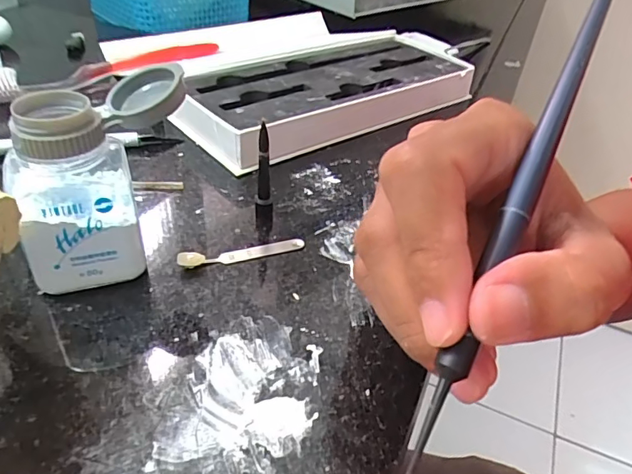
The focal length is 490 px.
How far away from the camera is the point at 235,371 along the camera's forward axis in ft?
0.565

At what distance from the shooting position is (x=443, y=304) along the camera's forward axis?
0.386 ft

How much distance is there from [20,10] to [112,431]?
0.481m

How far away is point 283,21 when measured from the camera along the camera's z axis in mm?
452

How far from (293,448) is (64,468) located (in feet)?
0.217

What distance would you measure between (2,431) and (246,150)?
0.168 meters

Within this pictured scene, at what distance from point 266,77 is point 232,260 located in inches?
6.44

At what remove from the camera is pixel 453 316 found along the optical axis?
0.117 m

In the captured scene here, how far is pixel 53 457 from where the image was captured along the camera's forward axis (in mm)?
144

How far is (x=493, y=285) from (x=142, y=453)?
0.112 m

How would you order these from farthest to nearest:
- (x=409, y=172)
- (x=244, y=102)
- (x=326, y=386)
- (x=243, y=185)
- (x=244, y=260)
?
(x=244, y=102) → (x=243, y=185) → (x=244, y=260) → (x=326, y=386) → (x=409, y=172)

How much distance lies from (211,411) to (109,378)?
3.7 centimetres

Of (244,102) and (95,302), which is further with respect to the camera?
(244,102)

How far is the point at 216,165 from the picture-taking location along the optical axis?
27.8cm

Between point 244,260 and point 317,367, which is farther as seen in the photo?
point 244,260

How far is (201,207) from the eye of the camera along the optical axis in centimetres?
24.6

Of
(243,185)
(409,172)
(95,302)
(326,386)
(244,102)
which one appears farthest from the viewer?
(244,102)

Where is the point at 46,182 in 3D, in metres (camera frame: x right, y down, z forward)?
(-0.099, -0.020, 0.181)

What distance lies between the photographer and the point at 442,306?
118 millimetres

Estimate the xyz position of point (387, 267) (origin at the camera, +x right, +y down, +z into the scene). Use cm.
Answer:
(1.9, 0.8, 13.4)

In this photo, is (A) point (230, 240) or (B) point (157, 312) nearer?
(B) point (157, 312)

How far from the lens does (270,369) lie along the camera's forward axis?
174 mm

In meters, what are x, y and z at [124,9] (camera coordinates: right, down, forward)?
(-0.181, -0.215, 0.465)
